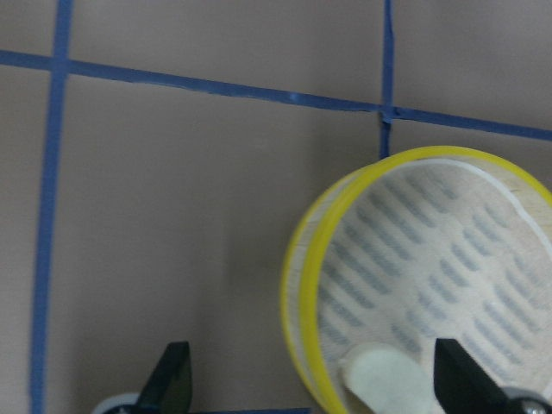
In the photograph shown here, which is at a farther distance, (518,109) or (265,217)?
(518,109)

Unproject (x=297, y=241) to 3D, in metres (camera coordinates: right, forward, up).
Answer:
(0.014, 0.290, -0.024)

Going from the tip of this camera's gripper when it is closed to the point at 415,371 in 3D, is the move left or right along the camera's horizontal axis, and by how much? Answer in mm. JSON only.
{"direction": "right", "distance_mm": 79}

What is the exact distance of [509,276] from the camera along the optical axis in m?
0.309

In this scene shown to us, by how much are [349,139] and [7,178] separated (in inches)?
9.71

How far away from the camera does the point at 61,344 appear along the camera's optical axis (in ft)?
0.873

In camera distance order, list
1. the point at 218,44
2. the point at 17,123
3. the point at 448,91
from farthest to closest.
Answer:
1. the point at 448,91
2. the point at 218,44
3. the point at 17,123

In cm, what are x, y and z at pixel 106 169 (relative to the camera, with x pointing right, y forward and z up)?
(-12.0, 28.0, 2.7)

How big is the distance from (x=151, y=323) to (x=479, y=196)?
25.9cm

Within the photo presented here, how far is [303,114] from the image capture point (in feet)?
1.028

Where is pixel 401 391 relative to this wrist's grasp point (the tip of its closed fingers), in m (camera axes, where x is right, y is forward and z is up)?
(0.068, 0.100, -0.062)

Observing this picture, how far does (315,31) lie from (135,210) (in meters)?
0.197

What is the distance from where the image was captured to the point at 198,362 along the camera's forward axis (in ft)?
0.931

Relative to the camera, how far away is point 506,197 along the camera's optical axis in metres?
0.302

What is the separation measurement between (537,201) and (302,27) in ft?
0.726

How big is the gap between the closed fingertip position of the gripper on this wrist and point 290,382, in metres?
0.154

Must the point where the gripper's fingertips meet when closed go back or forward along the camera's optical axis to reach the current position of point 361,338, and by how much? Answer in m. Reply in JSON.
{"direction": "forward", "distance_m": 0.124}

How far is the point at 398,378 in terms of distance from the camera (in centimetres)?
26.4

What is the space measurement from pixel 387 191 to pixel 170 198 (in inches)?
6.24

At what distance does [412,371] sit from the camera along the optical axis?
0.875ft

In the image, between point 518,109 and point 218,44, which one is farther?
point 518,109

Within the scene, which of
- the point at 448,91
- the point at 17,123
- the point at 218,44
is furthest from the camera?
the point at 448,91

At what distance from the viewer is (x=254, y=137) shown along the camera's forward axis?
0.304 meters

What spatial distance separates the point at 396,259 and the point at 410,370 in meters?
0.076

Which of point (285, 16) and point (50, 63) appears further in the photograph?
point (285, 16)

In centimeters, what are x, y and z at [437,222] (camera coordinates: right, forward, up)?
(12.1, 30.3, -1.1)

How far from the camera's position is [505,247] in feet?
1.008
